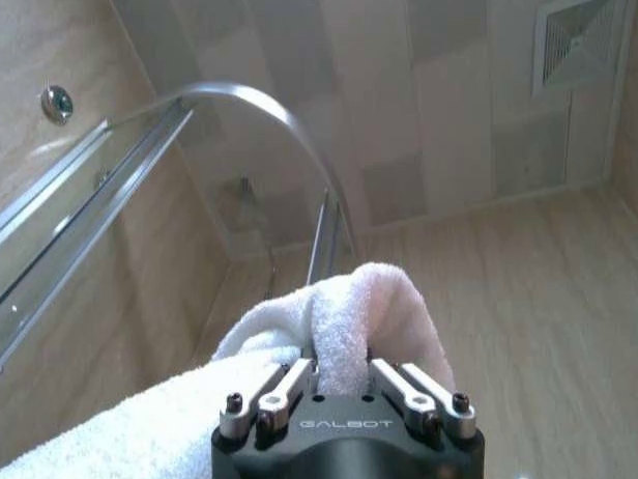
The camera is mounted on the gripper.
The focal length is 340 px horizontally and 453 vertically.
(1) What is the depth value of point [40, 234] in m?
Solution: 1.08
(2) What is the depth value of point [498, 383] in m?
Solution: 1.16
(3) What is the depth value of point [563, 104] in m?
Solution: 1.43
